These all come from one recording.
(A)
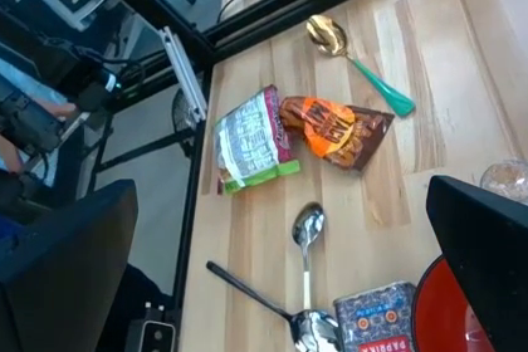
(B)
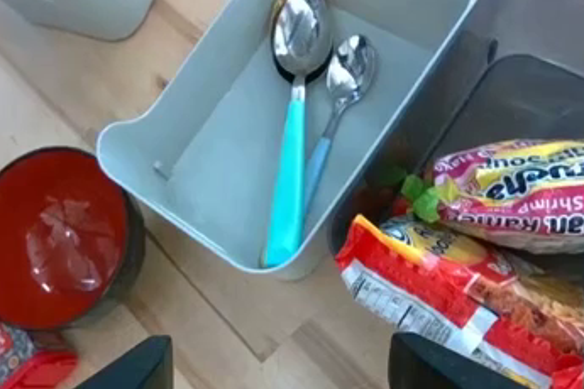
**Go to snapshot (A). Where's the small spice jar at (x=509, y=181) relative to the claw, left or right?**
right

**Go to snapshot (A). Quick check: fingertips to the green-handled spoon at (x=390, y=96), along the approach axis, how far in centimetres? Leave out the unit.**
33.1

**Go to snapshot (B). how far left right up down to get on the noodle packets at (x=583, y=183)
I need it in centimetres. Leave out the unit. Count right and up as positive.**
(+13.4, +0.9)

